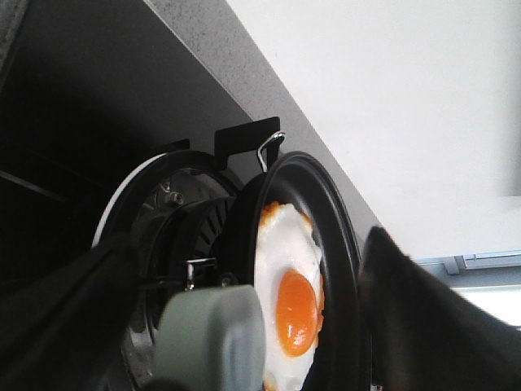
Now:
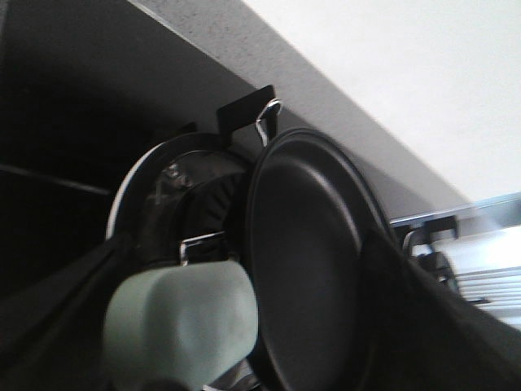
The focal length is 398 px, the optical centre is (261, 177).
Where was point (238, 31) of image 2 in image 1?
[239, 58]
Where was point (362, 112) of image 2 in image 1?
[331, 157]
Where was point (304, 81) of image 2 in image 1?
[288, 118]
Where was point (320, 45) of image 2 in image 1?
[309, 88]
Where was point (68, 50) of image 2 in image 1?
[87, 42]
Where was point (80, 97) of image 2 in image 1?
[91, 91]
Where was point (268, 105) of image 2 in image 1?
[273, 136]
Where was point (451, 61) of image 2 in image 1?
[420, 127]
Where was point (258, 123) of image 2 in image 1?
[259, 151]
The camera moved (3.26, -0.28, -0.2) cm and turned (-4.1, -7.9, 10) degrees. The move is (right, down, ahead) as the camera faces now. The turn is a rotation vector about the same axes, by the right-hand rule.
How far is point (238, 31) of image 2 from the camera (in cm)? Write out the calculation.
Same point in image 1: (239, 58)
Lens distortion: small
With the camera's turn undone = (239, 58) rotated by (4.1, 7.9, -10) degrees = (270, 28)
Parallax in x = 270 − 238 = 32 px
Pixels from centre = 270 − 261 = 9 px
Depth = (focal length × move right − pixels from centre × move ahead) ÷ parallax = (398 × 3.26 − 9 × (-0.2)) ÷ 32 = (1297.48 − (-1.8)) ÷ 32 = 1299.28 ÷ 32 = 40.6 cm
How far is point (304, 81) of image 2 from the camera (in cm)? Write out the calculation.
Same point in image 1: (288, 118)
Lens distortion: small
With the camera's turn undone = (288, 118) rotated by (4.1, 7.9, -10) degrees = (331, 79)
Parallax in x = 331 − 304 = 27 px
Pixels from centre = 331 − 261 = 70 px
Depth = (focal length × move right − pixels from centre × move ahead) ÷ parallax = (398 × 3.26 − 70 × (-0.2)) ÷ 27 = (1297.48 − (-14)) ÷ 27 = 1311.48 ÷ 27 = 48.6 cm
